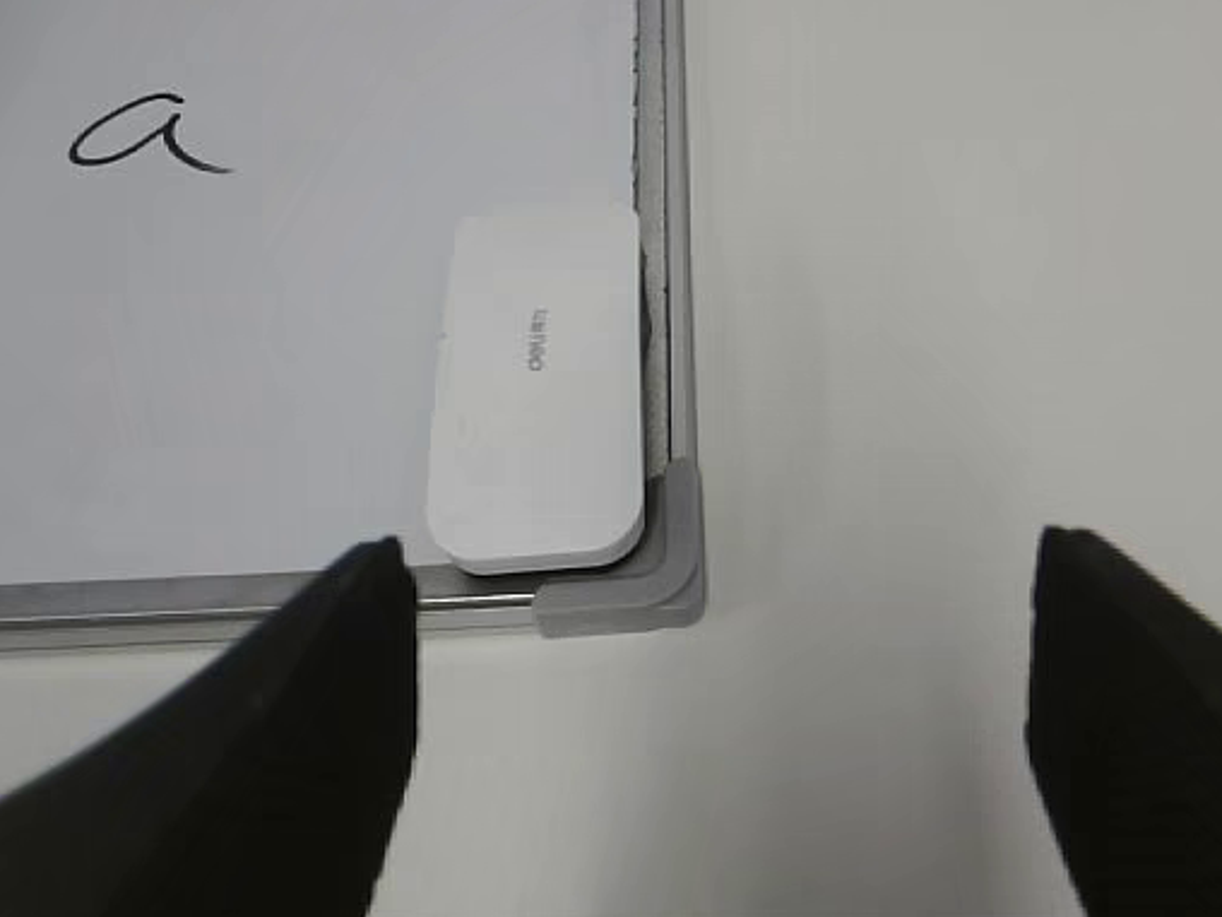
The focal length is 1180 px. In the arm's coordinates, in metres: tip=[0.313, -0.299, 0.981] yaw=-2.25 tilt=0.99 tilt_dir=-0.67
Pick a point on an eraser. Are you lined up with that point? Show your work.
Eraser: at (544, 386)
Spot straight below the gripper: (718, 908)
Error right in the picture ≈ -0.050 m
Error up in the picture ≈ 0.142 m
Picture right, in the arm's axes = (cos(yaw), sin(yaw)) = (cos(-2.25), sin(-2.25)) = (-0.628, -0.778)
Picture up, in the arm's axes = (-sin(yaw), cos(yaw)) = (0.778, -0.628)
Move = error right × picture right + error up × picture up = -0.050 × (-0.628, -0.778) + 0.142 × (0.778, -0.628) = (0.142, -0.050) m
Target = tip + move = (0.313, -0.299) + (0.142, -0.050) = (0.455, -0.349) m
Length of the move = √(0.142² + (-0.050)²) = 0.151 m
Lined up (within 0.02 m)? 0.151 ≥ 0.02, so no
